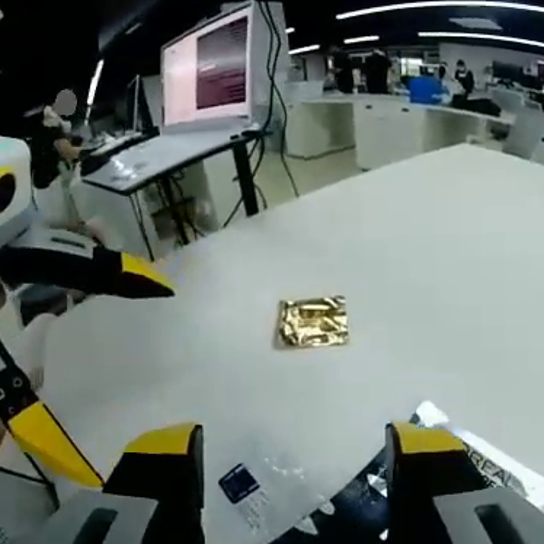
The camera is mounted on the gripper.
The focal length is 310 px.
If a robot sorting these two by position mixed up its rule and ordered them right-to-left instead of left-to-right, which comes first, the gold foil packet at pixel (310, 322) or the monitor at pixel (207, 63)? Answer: the gold foil packet
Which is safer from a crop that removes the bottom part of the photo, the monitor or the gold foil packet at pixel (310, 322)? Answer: the monitor
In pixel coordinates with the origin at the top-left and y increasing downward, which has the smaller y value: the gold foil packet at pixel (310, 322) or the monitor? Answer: the monitor
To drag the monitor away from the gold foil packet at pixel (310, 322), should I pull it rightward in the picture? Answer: no
